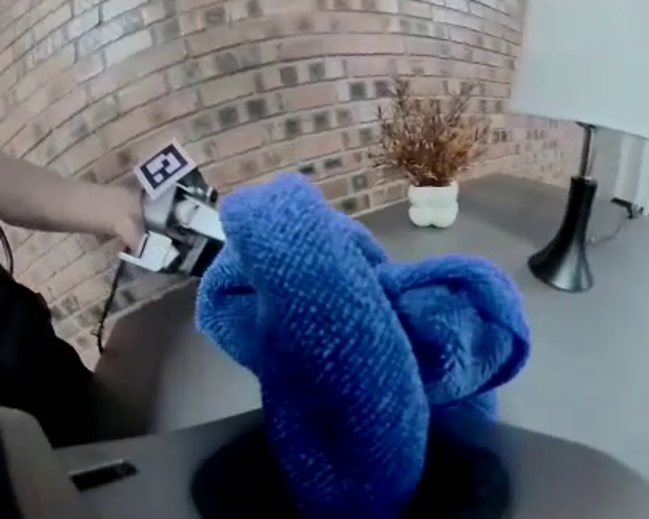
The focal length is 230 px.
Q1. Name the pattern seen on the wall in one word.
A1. Brick

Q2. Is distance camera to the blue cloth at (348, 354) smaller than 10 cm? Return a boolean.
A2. True

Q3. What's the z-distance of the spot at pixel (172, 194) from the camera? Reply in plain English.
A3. The camera is 24.6 cm from the spot at pixel (172, 194).

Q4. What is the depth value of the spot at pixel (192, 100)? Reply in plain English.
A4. Maybe 45.3 cm.

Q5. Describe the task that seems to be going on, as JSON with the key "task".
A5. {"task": "handling a blue cloth with grippers"}

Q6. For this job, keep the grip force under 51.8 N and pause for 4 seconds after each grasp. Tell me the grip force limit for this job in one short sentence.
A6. The grip force must stay under 51.8 N.

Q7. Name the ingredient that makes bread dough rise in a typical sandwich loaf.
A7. Yeast

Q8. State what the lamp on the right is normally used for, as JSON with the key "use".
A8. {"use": "lighting a room or desk"}

